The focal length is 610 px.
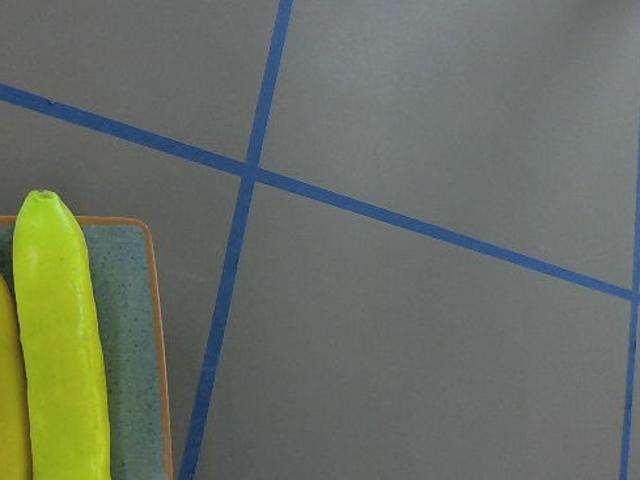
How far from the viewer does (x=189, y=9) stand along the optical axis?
41.9 cm

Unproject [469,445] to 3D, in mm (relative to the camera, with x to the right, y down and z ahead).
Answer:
(117, 162, 482)

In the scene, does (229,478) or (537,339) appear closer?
(229,478)

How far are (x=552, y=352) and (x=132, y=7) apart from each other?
43.4 cm

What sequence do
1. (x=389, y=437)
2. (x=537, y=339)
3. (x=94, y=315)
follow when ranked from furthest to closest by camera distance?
(x=537, y=339), (x=389, y=437), (x=94, y=315)

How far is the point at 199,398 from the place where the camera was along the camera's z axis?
1.280 ft

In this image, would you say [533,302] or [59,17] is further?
[533,302]

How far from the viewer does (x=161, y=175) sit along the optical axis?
39.6 centimetres

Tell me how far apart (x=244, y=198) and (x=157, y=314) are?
0.402ft

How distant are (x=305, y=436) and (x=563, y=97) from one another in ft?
1.290

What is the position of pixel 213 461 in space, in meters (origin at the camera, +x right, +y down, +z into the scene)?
(-0.069, 0.143, 0.389)

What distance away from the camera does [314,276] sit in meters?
0.438

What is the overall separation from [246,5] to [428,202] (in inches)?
8.06

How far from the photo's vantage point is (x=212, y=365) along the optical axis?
15.60 inches

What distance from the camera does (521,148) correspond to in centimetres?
54.6

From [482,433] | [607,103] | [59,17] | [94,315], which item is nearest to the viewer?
[94,315]

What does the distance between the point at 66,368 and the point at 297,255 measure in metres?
0.187

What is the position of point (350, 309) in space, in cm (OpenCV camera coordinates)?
(2.2, 5.1, 44.8)

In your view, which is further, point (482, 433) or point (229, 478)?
point (482, 433)

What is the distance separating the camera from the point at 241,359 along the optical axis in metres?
0.406

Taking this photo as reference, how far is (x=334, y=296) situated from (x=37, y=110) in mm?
233

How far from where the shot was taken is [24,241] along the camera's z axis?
281mm

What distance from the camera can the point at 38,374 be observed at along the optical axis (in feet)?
0.933
